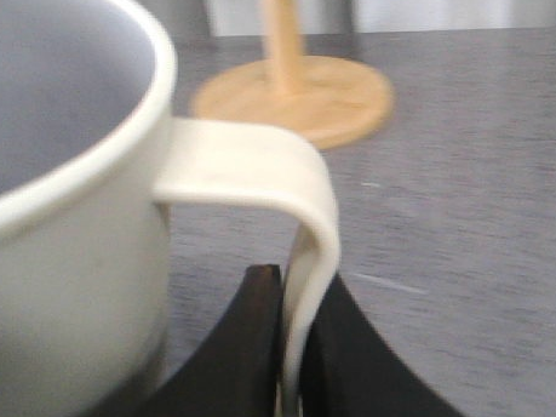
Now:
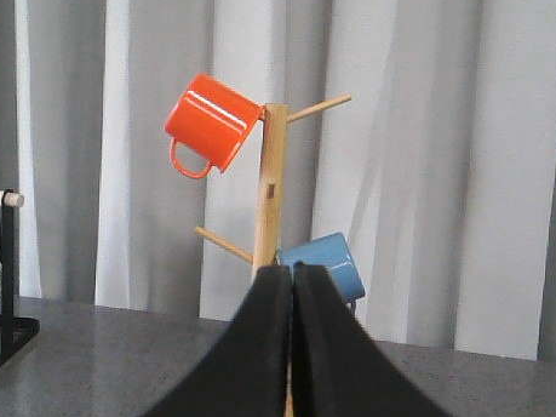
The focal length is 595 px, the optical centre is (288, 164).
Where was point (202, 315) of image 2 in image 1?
[219, 33]
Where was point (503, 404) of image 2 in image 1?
out of view
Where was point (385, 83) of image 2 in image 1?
out of view
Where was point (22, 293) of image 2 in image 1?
out of view
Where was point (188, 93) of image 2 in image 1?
out of view
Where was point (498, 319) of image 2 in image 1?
out of view
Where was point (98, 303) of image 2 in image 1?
hidden
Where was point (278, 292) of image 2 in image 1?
on the gripper
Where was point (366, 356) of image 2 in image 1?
on the gripper
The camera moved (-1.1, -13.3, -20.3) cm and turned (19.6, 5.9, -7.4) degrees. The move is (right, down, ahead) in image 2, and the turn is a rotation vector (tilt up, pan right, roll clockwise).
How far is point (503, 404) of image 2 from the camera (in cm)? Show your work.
In image 1: out of view, so can't triangulate
Estimated depth ~ 62.0 cm
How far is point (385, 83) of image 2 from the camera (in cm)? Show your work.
In image 1: out of view, so can't triangulate
Estimated depth ~ 65.8 cm
